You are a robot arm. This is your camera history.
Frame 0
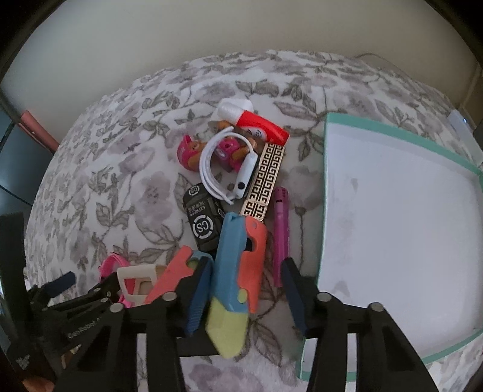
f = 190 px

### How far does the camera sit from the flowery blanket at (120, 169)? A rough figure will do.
23 cm from the camera.

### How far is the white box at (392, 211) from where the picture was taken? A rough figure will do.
It's about 14 cm away.

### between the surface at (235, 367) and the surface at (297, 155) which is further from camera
The surface at (297, 155), I'd say.

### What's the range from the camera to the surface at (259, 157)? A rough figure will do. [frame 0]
It's roughly 17 cm from the lens.

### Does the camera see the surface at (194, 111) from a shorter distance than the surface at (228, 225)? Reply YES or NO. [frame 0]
NO

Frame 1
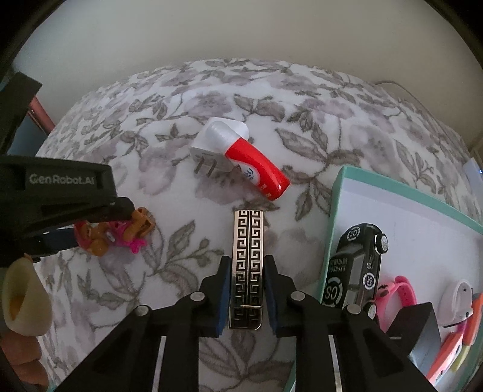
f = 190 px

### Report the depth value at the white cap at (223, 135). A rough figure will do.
That's 13 cm.

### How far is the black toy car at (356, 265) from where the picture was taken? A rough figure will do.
9 cm or so.

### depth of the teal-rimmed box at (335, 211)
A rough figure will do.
I'd estimate 11 cm.

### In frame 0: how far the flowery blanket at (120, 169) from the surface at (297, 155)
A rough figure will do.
24 cm

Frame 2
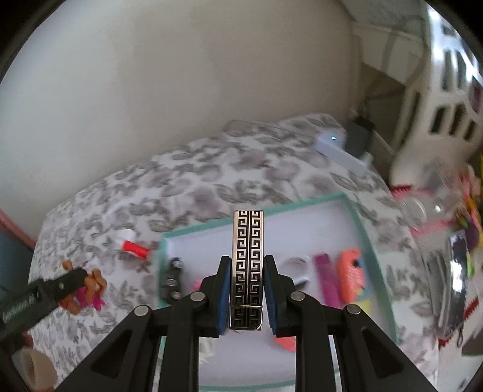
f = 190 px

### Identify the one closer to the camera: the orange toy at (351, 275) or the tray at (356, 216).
The orange toy.

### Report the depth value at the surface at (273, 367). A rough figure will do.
Around 17 cm.

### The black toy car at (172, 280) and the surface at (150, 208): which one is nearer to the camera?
The black toy car at (172, 280) is closer to the camera.

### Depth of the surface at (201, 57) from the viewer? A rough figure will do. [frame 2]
31 cm or so.

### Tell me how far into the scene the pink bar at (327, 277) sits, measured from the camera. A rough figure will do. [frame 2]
Depth: 21 cm.

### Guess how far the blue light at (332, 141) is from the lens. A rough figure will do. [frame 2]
I'd say 32 cm.

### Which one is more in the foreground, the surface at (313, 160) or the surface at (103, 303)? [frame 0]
The surface at (103, 303) is closer.

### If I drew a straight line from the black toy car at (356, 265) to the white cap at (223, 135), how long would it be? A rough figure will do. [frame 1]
Approximately 12 cm.

